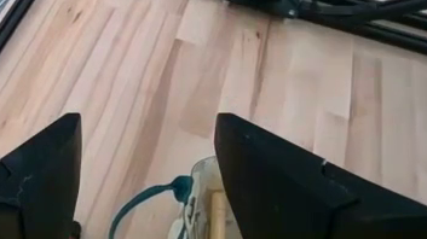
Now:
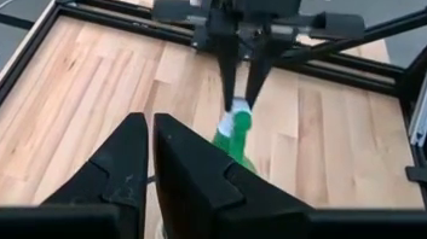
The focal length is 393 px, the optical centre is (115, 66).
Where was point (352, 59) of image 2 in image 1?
[426, 19]
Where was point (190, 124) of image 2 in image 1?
[217, 97]
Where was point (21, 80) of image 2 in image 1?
[16, 35]
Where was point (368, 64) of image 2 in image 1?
out of view
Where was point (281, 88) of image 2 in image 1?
[331, 54]
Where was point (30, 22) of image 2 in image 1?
out of view
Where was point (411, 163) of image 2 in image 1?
out of view
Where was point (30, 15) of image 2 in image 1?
out of view
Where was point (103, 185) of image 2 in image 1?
on the gripper
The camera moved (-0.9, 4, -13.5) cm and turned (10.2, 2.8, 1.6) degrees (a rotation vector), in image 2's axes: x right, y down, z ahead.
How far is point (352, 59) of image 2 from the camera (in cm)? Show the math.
Match in image 1: (426, 19)
Lens distortion: small
With the camera's turn undone = (426, 19) rotated by (-10.2, -2.8, -1.6) degrees = (393, 82)
Parallax in x = 393 − 352 = 41 px
Pixels from centre = 393 − 115 = 278 px
Depth = (focal length × move right − pixels from centre × move ahead) / parallax = (393 × (-0.9) − 278 × (-13.5)) / 41 = (-353.7 − (-3753)) / 41 = 3399.3 / 41 = 82.9 cm
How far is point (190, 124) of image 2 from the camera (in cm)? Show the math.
Match in image 1: (217, 97)
Lens distortion: small
With the camera's turn undone = (217, 97) rotated by (-10.2, -2.8, -1.6) degrees = (201, 166)
Parallax in y = 166 − 124 = 42 px
Pixels from centre = 166 − 66 = 100 px
Depth = (focal length × move down − pixels from centre × move ahead) / parallax = (393 × 4 − 100 × (-13.5)) / 42 = (1572 − (-1350)) / 42 = 2922 / 42 = 69.6 cm
